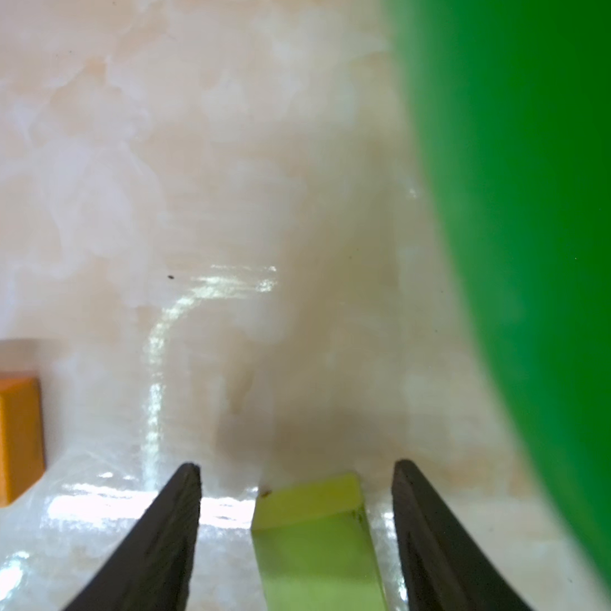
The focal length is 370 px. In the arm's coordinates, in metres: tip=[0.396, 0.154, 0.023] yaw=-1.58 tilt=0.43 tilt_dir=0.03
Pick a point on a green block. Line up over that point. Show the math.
Green block: at (314, 545)
Going straight down, the gripper lands at: (292, 453)
Offset right in the image ~ 0.006 m
Offset up in the image ~ -0.012 m
Image right, in the arm's axes = (cos(yaw), sin(yaw)) = (cos(-1.58), sin(-1.58)) = (-0.009, -1.000)
Image up, in the arm's axes = (-sin(yaw), cos(yaw)) = (1.000, -0.009)
Move = offset right * image right + offset up * image up = 0.006 * (-0.009, -1.000) + (-0.012) * (1.000, -0.009) = (-0.012, -0.006) m
Goal = tip + move = (0.396, 0.154) + (-0.012, -0.006) = (0.384, 0.148) m
Distance to move = sqrt((-0.012)**2 + (-0.006)**2) = 0.013 m
Lined up already (within 0.02 m)? 0.013 < 0.02, so yes
